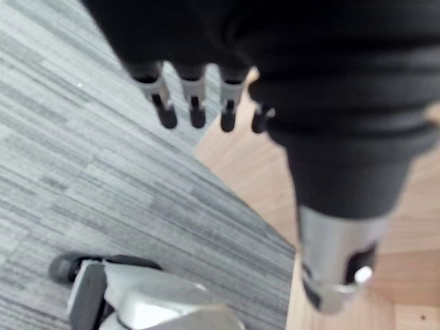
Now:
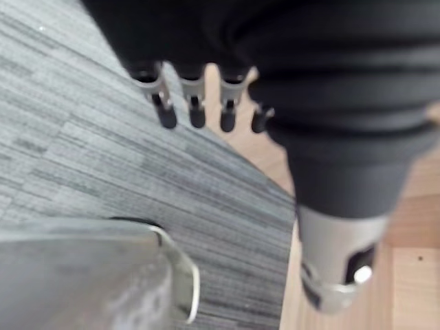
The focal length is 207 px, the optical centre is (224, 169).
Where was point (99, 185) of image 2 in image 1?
[109, 222]
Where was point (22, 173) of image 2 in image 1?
[42, 208]
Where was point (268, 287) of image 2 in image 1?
out of view
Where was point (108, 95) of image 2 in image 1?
[128, 142]
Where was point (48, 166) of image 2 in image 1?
[66, 202]
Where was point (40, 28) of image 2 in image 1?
[79, 85]
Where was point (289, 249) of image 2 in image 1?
[288, 299]
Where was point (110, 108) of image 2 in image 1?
[128, 153]
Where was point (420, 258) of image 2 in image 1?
[422, 318]
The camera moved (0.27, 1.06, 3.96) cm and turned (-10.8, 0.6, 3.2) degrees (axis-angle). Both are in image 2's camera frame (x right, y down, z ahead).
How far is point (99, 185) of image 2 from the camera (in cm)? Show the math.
In image 1: (109, 222)
Lens distortion: small
With the camera's turn undone = (109, 222) rotated by (10.8, -0.6, -3.2) degrees = (112, 188)
Shift in x = 112 - 99 = 13 px
Pixels from centre = 112 - 224 = -112 px
Depth = (focal length * move right - pixels from centre * move ahead) / shift = (207 * 0.27 - (-112) * 3.96) / 13 = (55.89 - (-443.52)) / 13 = 499.41 / 13 = 38.4 cm
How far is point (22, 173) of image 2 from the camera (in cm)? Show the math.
In image 1: (42, 208)
Lens distortion: small
With the camera's turn undone = (42, 208) rotated by (10.8, -0.6, -3.2) degrees = (44, 179)
Shift in x = 44 - 22 = 22 px
Pixels from centre = 44 - 224 = -180 px
Depth = (focal length * move right - pixels from centre * move ahead) / shift = (207 * 0.27 - (-180) * 3.96) / 22 = (55.89 - (-712.8)) / 22 = 768.69 / 22 = 34.9 cm
